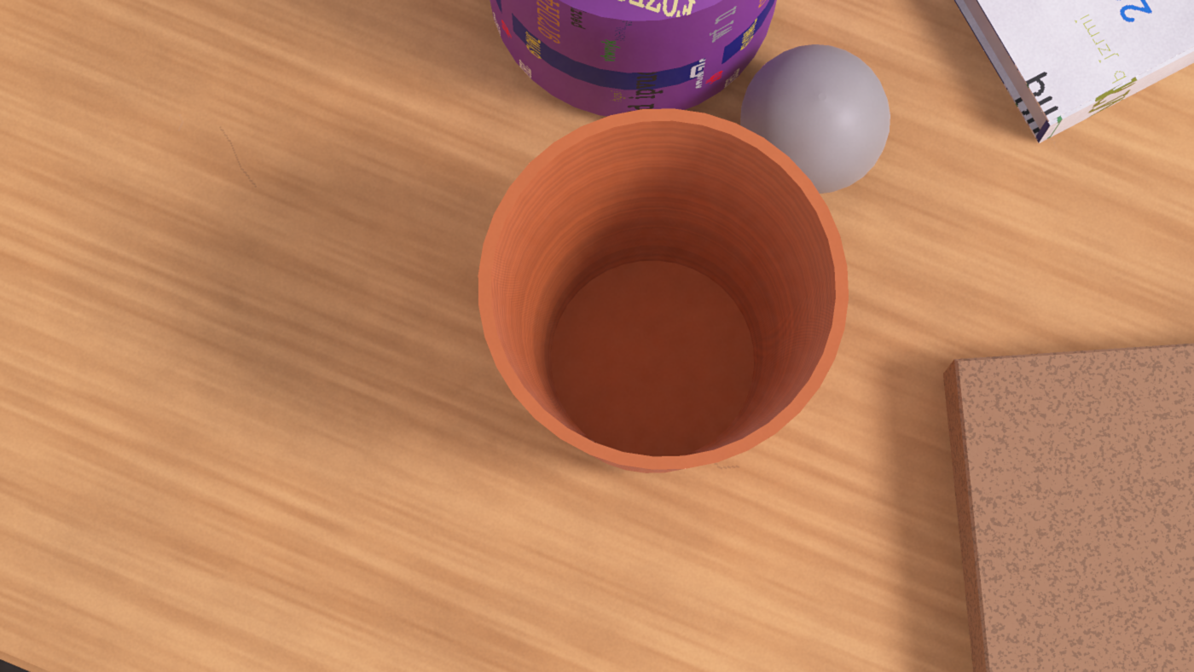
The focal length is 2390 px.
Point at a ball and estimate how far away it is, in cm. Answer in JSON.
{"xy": [820, 112], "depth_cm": 61.8}
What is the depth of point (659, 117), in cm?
56.4
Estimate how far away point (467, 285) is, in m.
0.648
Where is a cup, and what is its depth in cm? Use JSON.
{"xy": [663, 289], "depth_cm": 64.4}
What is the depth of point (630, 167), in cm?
58.7
